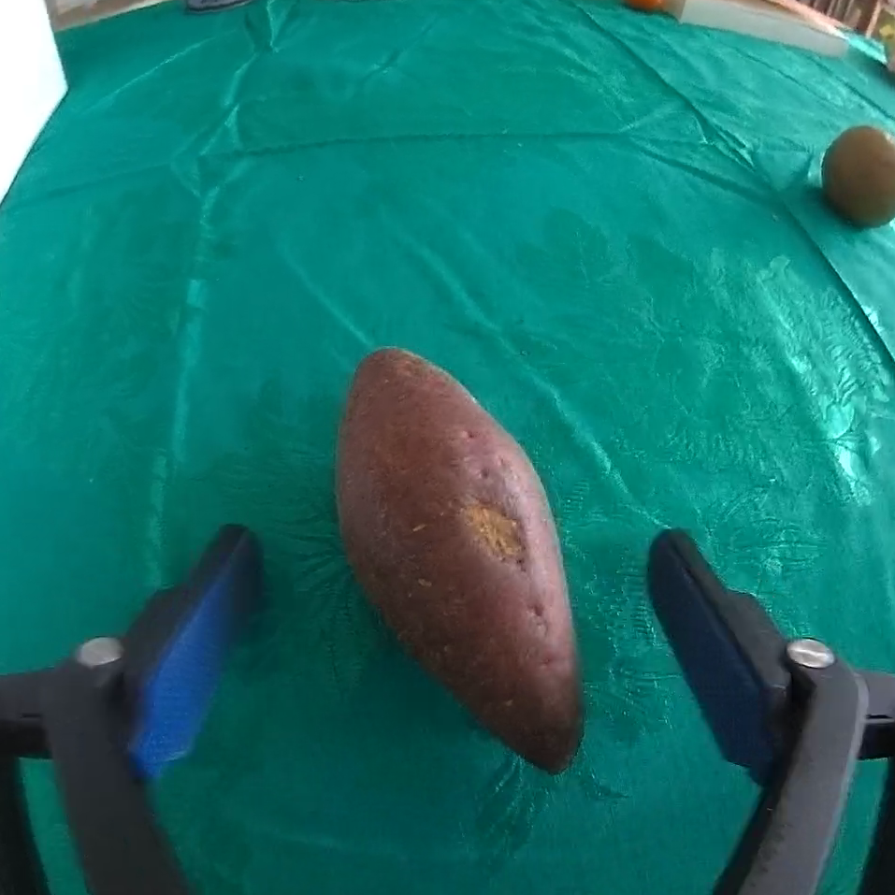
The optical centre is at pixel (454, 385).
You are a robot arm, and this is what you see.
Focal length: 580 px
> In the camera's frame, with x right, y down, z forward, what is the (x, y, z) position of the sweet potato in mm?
(1, 28, 89)
